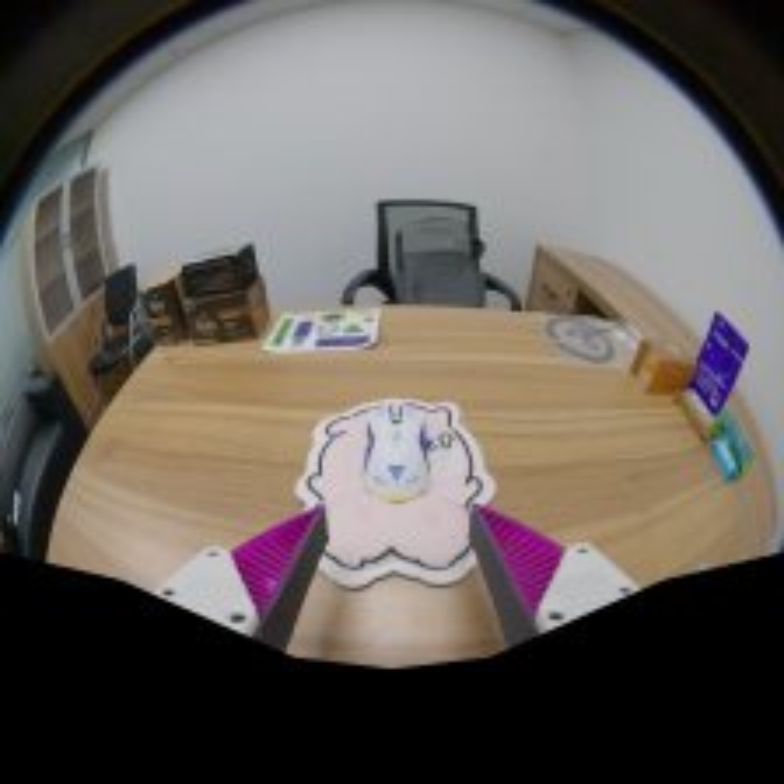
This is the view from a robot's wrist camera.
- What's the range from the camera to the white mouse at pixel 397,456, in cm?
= 28.2
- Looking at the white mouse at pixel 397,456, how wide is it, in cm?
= 5.4
